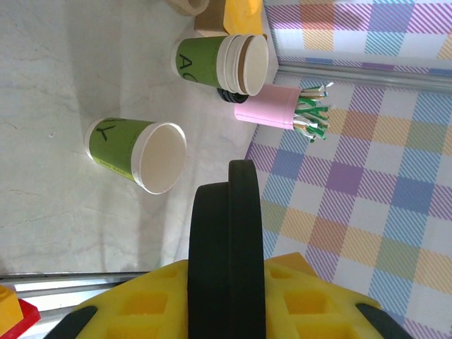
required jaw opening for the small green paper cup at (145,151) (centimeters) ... 7.1
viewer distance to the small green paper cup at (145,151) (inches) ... 11.8
